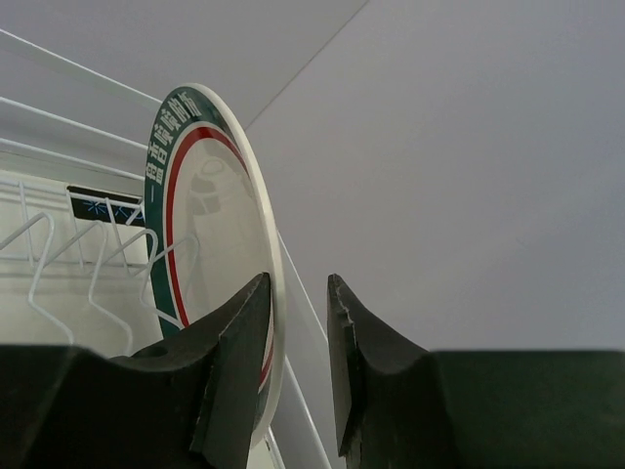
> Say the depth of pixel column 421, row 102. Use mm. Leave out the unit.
313
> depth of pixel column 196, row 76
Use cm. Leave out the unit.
34.3
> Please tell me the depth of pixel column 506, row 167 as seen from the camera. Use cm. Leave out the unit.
27.2
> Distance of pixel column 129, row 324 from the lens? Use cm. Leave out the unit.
28.6
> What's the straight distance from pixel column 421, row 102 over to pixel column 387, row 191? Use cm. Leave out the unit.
7.8
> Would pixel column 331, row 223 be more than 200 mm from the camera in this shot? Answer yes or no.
yes
